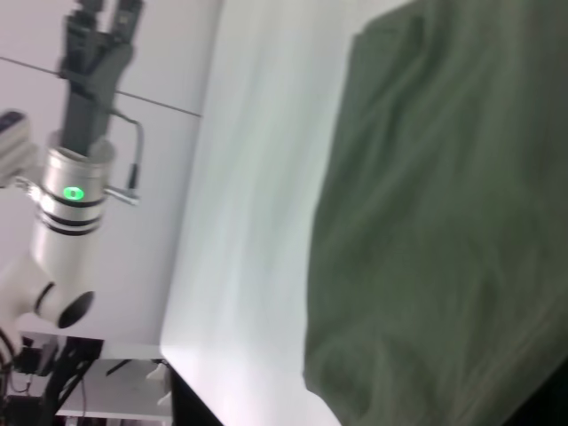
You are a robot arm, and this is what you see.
Need the farther of the point at (337, 201) and the folded shirt seen at (443, 205) from the camera. Reply in plain English.
The point at (337, 201) is further.
Need the farther of the point at (547, 157) and the point at (431, 73) from the camera. Reply in plain English.
The point at (431, 73) is further.
Need the farther of the point at (232, 65) and the point at (433, 246) from the camera. Reply in plain English.
The point at (232, 65) is further.
Need the farther of the point at (46, 398) and the point at (201, 292) from the camera. Reply in plain English.
The point at (46, 398) is further.
How much distance lies between the point at (547, 157) and the folded shirt seen at (443, 205), point to point? Roughly is fine. Reply in plain English.
approx 5 centimetres
